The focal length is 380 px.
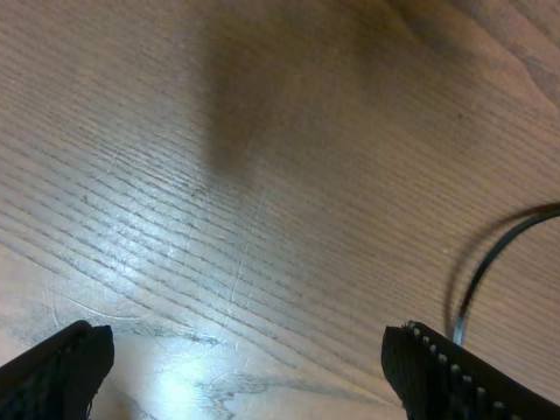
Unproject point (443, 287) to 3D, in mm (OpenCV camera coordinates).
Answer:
(89, 43, 215)

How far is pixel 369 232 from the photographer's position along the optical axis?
0.20 m

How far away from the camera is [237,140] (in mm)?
181

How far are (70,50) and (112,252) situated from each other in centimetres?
9.7

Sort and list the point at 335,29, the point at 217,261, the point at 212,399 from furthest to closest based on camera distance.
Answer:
the point at 212,399, the point at 217,261, the point at 335,29

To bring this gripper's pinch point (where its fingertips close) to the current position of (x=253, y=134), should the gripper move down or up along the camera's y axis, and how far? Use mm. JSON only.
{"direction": "up", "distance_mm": 70}

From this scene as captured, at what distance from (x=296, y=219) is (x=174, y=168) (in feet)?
0.22

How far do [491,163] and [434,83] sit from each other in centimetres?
5.2

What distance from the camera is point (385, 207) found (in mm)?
198

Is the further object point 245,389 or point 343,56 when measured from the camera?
point 245,389

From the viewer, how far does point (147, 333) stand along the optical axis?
201mm

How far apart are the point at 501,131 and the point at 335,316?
4.99 inches

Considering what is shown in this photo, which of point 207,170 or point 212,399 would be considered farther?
point 212,399

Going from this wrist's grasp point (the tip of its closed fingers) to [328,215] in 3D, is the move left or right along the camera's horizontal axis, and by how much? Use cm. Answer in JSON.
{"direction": "right", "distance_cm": 3.2}

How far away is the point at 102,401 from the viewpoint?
20.9cm

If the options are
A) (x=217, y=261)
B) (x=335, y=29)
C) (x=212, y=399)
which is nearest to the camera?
(x=335, y=29)

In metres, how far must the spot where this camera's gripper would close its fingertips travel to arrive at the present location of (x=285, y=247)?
0.10

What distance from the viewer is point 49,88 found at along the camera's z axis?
0.16 metres

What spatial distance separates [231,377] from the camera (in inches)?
8.43

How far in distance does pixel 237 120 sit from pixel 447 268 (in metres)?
0.14

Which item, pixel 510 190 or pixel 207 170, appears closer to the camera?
pixel 207 170

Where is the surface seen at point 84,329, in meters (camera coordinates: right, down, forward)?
(-0.046, 0.028, 0.086)

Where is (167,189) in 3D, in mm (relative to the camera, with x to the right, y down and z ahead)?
(-55, -10, 182)

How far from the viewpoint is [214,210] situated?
0.19 meters

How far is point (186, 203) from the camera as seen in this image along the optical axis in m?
0.18

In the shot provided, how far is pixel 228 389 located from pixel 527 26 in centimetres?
24.0

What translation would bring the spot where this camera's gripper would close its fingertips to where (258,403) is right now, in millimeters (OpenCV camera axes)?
(-5, 79, 126)
